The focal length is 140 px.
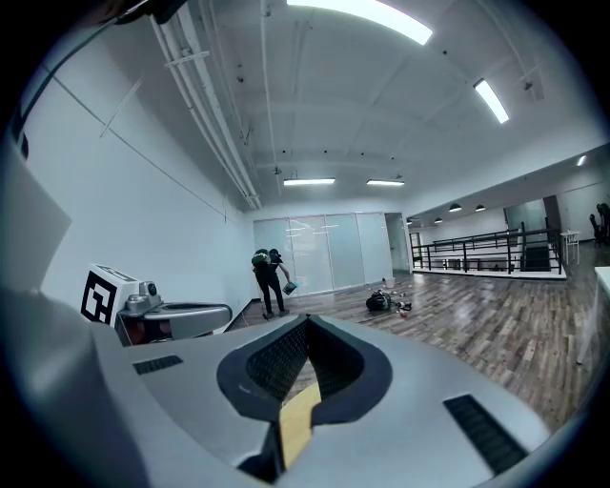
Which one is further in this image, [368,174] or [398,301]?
[368,174]

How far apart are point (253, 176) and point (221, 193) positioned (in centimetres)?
120.6

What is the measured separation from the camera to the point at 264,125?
2.256 metres

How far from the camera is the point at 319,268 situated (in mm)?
4292

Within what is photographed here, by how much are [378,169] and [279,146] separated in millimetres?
3028

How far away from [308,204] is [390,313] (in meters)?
3.558

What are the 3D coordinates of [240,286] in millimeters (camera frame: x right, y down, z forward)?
(-1584, 934, 3168)

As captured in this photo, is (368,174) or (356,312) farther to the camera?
(368,174)

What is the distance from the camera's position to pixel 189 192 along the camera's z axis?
1.513 metres

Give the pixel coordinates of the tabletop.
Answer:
(298, 419)

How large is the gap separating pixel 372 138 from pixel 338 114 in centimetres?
114.6

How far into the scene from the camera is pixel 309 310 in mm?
2956

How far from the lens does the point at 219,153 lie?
67.55 inches

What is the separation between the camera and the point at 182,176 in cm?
134.2

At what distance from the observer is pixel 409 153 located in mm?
3253

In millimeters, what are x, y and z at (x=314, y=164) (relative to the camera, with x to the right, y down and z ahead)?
(157, -2130, 3440)

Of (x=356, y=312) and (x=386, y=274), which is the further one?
(x=386, y=274)

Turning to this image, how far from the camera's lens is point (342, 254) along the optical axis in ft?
14.539
